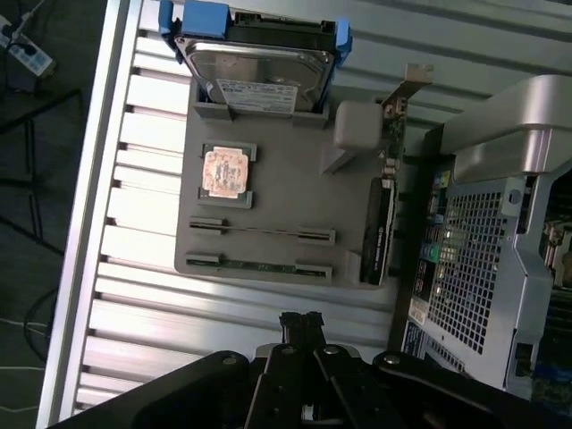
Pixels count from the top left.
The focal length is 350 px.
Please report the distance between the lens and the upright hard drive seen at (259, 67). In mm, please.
It's about 235 mm away.
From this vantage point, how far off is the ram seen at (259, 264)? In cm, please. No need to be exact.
Depth: 36 cm.
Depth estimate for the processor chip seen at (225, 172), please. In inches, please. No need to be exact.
The depth is 14 in.
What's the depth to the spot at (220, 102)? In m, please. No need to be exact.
About 0.32 m from the camera.
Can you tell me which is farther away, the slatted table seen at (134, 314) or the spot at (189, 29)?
The slatted table seen at (134, 314) sits farther back.
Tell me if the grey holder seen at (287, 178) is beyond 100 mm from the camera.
yes
